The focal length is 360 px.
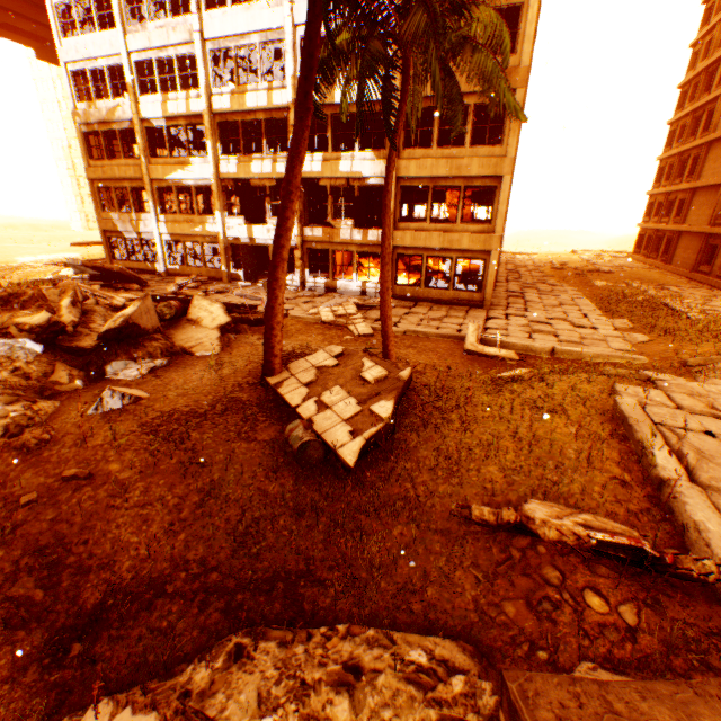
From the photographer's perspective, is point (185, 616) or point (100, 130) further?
point (100, 130)

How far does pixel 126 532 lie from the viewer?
4551mm

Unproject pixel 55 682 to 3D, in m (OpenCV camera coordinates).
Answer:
(-2.84, 3.00, 3.37)

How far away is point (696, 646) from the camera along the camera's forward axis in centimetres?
305

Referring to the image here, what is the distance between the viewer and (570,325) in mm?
14914

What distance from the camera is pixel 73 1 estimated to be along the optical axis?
1925 centimetres

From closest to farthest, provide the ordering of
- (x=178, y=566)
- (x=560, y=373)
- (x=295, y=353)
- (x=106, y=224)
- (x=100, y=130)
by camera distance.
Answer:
1. (x=178, y=566)
2. (x=560, y=373)
3. (x=295, y=353)
4. (x=100, y=130)
5. (x=106, y=224)

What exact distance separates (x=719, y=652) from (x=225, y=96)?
78.0 feet

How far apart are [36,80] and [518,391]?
94.5 meters

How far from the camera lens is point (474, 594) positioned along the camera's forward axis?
13.2ft

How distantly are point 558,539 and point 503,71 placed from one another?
7876 mm

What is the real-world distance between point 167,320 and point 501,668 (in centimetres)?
1174

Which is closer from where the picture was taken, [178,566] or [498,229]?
[178,566]

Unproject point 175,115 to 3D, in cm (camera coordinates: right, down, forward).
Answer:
(-993, -1313, 1931)

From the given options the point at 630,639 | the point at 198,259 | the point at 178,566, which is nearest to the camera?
the point at 630,639

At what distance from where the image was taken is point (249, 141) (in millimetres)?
23953

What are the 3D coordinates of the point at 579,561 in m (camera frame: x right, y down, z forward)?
(2.40, 2.20, 3.95)

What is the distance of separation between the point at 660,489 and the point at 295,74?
20.1 meters

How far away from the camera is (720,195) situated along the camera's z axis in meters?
24.2

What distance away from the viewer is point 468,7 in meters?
7.09

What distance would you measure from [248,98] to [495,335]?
16.4m

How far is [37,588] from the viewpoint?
4.01 meters

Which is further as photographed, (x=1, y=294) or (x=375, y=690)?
(x=1, y=294)
